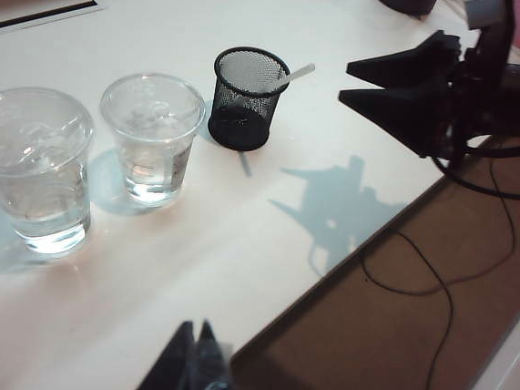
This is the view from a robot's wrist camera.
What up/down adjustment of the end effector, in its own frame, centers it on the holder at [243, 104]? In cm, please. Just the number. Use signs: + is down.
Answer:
+8.2
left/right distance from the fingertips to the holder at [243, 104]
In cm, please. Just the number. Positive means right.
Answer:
+1.4
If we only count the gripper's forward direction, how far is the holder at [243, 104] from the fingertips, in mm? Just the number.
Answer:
389
